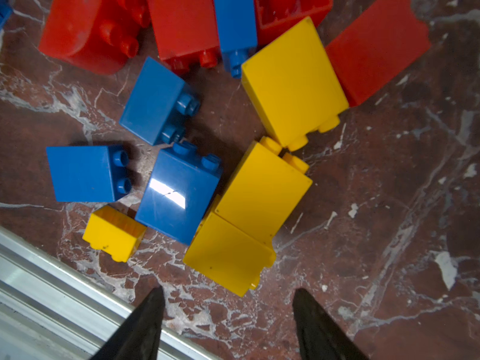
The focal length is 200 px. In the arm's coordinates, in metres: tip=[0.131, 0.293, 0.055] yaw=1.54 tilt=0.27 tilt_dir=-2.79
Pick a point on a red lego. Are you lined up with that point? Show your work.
Red lego: at (92, 29)
Going straight down, the gripper lands at: (227, 273)
Error right in the image ≈ -0.059 m
Error up in the image ≈ 0.111 m
Image right, in the arm's axes = (cos(yaw), sin(yaw)) = (cos(1.54), sin(1.54)) = (0.031, 1.000)
Image up, in the arm's axes = (-sin(yaw), cos(yaw)) = (-1.000, 0.031)
Move = error right × image right + error up × image up = -0.059 × (0.031, 1.000) + 0.111 × (-1.000, 0.031) = (-0.113, -0.056) m
Goal = tip + move = (0.131, 0.293) + (-0.113, -0.056) = (0.018, 0.237) m
Distance to move = √((-0.113)² + (-0.056)²) = 0.126 m
Lined up (within 0.02 m)? 0.126 ≥ 0.02, so no
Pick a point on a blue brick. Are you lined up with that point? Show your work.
Blue brick: at (162, 103)
Going straight down, the gripper lands at: (227, 273)
Error right in the image ≈ -0.030 m
Error up in the image ≈ 0.081 m
Image right, in the arm's axes = (cos(yaw), sin(yaw)) = (cos(1.54), sin(1.54)) = (0.031, 1.000)
Image up, in the arm's axes = (-sin(yaw), cos(yaw)) = (-1.000, 0.031)
Move = error right × image right + error up × image up = -0.030 × (0.031, 1.000) + 0.081 × (-1.000, 0.031) = (-0.082, -0.027) m
Goal = tip + move = (0.131, 0.293) + (-0.082, -0.027) = (0.049, 0.266) m
Distance to move = √((-0.082)² + (-0.027)²) = 0.086 m
Lined up (within 0.02 m)? 0.086 ≥ 0.02, so no
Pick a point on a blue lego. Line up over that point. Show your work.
Blue lego: at (186, 175)
Going straight down, the gripper lands at: (227, 273)
Error right in the image ≈ -0.021 m
Error up in the image ≈ 0.050 m
Image right, in the arm's axes = (cos(yaw), sin(yaw)) = (cos(1.54), sin(1.54)) = (0.031, 1.000)
Image up, in the arm's axes = (-sin(yaw), cos(yaw)) = (-1.000, 0.031)
Move = error right × image right + error up × image up = -0.021 × (0.031, 1.000) + 0.050 × (-1.000, 0.031) = (-0.051, -0.019) m
Goal = tip + move = (0.131, 0.293) + (-0.051, -0.019) = (0.080, 0.274) m
Distance to move = √((-0.051)² + (-0.019)²) = 0.054 m
Lined up to begin with (within 0.02 m)? 0.054 ≥ 0.02, so no
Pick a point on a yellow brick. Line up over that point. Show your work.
Yellow brick: at (292, 86)
Going straight down, the gripper lands at: (227, 273)
Error right in the image ≈ 0.028 m
Error up in the image ≈ 0.088 m
Image right, in the arm's axes = (cos(yaw), sin(yaw)) = (cos(1.54), sin(1.54)) = (0.031, 1.000)
Image up, in the arm's axes = (-sin(yaw), cos(yaw)) = (-1.000, 0.031)
Move = error right × image right + error up × image up = 0.028 × (0.031, 1.000) + 0.088 × (-1.000, 0.031) = (-0.087, 0.031) m
Goal = tip + move = (0.131, 0.293) + (-0.087, 0.031) = (0.044, 0.324) m
Distance to move = √((-0.087)² + 0.031²) = 0.092 m
Lined up to begin with (within 0.02 m)? 0.092 ≥ 0.02, so no
